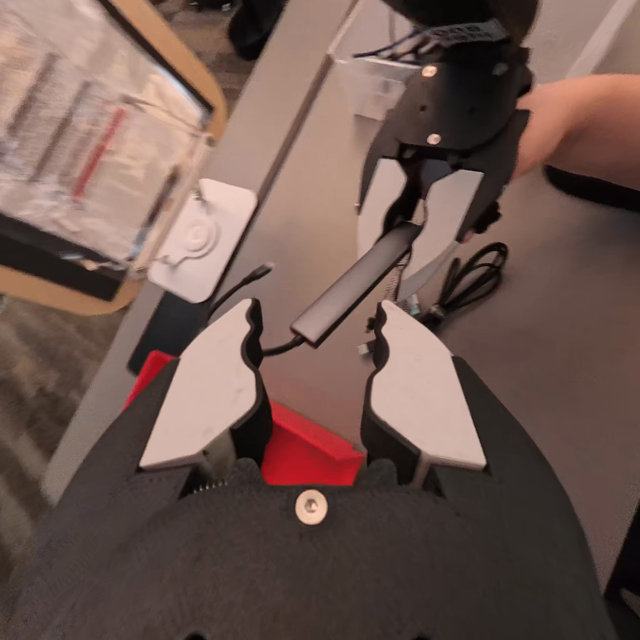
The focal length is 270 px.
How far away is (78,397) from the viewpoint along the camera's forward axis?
5.079 feet

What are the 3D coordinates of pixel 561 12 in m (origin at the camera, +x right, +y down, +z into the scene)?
(0.320, -0.408, 0.356)

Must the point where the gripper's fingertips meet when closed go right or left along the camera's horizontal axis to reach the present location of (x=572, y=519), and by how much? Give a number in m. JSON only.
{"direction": "right", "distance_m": 0.049}

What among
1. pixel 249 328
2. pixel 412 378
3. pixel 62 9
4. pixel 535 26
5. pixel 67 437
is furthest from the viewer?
pixel 67 437

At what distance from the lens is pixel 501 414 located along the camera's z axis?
71 mm

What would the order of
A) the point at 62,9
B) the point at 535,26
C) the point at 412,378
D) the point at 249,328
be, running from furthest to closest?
the point at 535,26
the point at 62,9
the point at 249,328
the point at 412,378

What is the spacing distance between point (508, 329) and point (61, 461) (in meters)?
0.77

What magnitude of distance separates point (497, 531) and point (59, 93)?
444 millimetres

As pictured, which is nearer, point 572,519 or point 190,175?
point 572,519

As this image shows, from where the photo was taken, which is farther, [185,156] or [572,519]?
[185,156]

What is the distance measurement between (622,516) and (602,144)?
1.135ft

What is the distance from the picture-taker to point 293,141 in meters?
0.49

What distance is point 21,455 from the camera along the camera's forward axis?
1.61 meters

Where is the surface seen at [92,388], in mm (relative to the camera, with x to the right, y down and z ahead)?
(-439, 131, 517)

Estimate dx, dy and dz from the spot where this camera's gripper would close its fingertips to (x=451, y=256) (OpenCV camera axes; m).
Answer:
(0.178, -0.077, 0.219)

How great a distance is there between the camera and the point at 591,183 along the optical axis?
12.44 inches

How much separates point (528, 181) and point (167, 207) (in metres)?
0.47

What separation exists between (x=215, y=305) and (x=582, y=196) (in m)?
0.53

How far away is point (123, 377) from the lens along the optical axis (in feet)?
1.64

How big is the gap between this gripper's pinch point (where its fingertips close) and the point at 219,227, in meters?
0.43

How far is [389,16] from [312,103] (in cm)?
16.0

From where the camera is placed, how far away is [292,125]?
1.621ft

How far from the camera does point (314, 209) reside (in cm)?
44.3

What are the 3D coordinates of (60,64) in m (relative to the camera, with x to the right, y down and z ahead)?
(-0.249, -0.246, 0.258)

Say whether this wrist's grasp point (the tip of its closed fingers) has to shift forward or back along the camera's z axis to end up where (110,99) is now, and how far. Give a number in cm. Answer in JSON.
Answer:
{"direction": "forward", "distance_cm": 14.4}

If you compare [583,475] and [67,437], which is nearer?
[583,475]

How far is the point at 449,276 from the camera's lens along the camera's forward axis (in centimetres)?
35.3
